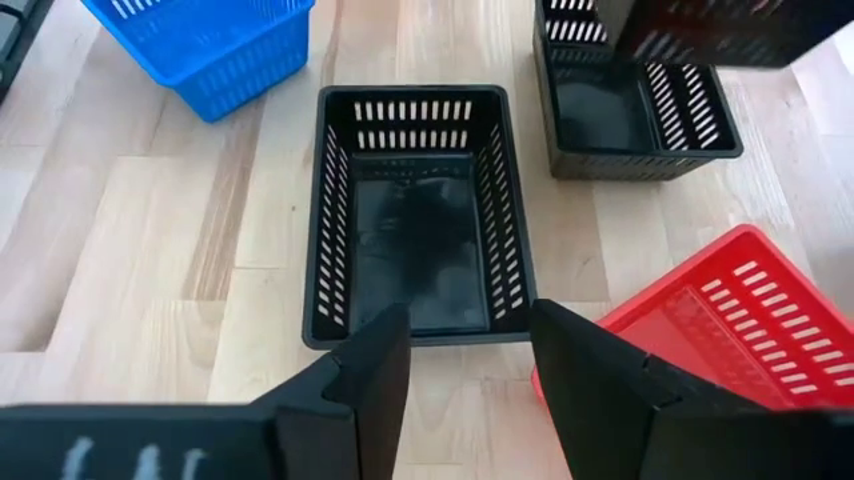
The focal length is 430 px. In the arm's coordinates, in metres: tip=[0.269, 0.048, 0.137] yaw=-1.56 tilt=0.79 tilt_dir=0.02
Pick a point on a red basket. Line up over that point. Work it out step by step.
Red basket: at (734, 318)
Where the gripper would land: (450, 385)
Error right in the image ≈ 0.167 m
Error up in the image ≈ 0.037 m
Image right, in the arm's axes = (cos(yaw), sin(yaw)) = (cos(-1.56), sin(-1.56)) = (0.011, -1.000)
Image up, in the arm's axes = (-sin(yaw), cos(yaw)) = (1.000, 0.011)
Move = error right × image right + error up × image up = 0.167 × (0.011, -1.000) + 0.037 × (1.000, 0.011) = (0.039, -0.167) m
Goal = tip + move = (0.269, 0.048) + (0.039, -0.167) = (0.308, -0.119) m
Distance to move = √(0.039² + (-0.167)²) = 0.171 m
Lined up to begin with (within 0.02 m)? 0.171 ≥ 0.02, so no
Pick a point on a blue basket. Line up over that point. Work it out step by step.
Blue basket: at (218, 72)
Where the gripper would land: (450, 385)
Error right in the image ≈ -0.141 m
Error up in the image ≈ 0.177 m
Image right, in the arm's axes = (cos(yaw), sin(yaw)) = (cos(-1.56), sin(-1.56)) = (0.011, -1.000)
Image up, in the arm's axes = (-sin(yaw), cos(yaw)) = (1.000, 0.011)
Move = error right × image right + error up × image up = -0.141 × (0.011, -1.000) + 0.177 × (1.000, 0.011) = (0.175, 0.143) m
Goal = tip + move = (0.269, 0.048) + (0.175, 0.143) = (0.444, 0.191) m
Distance to move = √(0.175² + 0.143²) = 0.226 m
Lined up to begin with (within 0.02 m)? 0.226 ≥ 0.02, so no
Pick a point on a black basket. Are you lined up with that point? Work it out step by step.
Black basket: at (419, 239)
Where the gripper would land: (450, 385)
Error right in the image ≈ -0.017 m
Error up in the image ≈ 0.088 m
Image right, in the arm's axes = (cos(yaw), sin(yaw)) = (cos(-1.56), sin(-1.56)) = (0.011, -1.000)
Image up, in the arm's axes = (-sin(yaw), cos(yaw)) = (1.000, 0.011)
Move = error right × image right + error up × image up = -0.017 × (0.011, -1.000) + 0.088 × (1.000, 0.011) = (0.088, 0.018) m
Goal = tip + move = (0.269, 0.048) + (0.088, 0.018) = (0.357, 0.066) m
Distance to move = √(0.088² + 0.018²) = 0.090 m
Lined up (within 0.02 m)? 0.090 ≥ 0.02, so no
